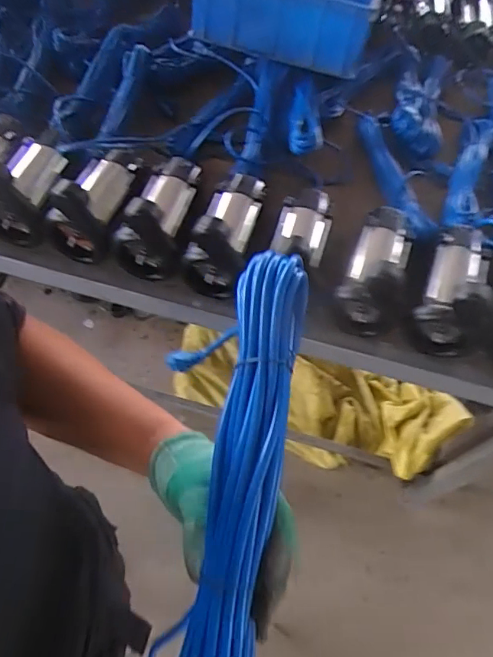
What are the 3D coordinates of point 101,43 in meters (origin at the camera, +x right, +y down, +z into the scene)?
(-0.351, -0.689, 1.141)

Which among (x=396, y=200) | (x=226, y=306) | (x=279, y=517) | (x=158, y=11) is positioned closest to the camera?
(x=279, y=517)

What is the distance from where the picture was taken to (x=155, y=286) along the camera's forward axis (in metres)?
0.853

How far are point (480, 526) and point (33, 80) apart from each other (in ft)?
5.209

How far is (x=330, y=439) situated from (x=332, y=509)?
0.735ft

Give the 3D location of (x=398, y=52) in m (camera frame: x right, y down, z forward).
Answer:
(0.372, -0.676, 1.158)

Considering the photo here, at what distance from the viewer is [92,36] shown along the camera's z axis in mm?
1142

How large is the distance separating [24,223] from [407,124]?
0.810 meters

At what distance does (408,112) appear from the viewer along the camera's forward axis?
1.032 m

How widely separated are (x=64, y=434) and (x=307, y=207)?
59.6 centimetres

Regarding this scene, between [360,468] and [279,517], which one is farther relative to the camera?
[360,468]

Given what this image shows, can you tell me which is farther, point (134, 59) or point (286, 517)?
point (134, 59)

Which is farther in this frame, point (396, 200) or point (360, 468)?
point (360, 468)

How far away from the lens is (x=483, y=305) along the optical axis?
2.280 ft

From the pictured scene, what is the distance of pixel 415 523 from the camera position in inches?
53.77

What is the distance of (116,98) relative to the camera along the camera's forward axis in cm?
104.9

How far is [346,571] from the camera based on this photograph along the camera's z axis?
134.2 cm

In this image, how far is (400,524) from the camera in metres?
1.374

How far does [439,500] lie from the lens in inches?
54.27

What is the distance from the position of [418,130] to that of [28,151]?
80.1 cm

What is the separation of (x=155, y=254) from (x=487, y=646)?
1.228 m

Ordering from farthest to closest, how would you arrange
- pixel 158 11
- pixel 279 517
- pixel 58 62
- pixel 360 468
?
pixel 360 468
pixel 158 11
pixel 58 62
pixel 279 517

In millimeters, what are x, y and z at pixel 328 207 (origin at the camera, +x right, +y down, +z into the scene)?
(159, -234, 915)
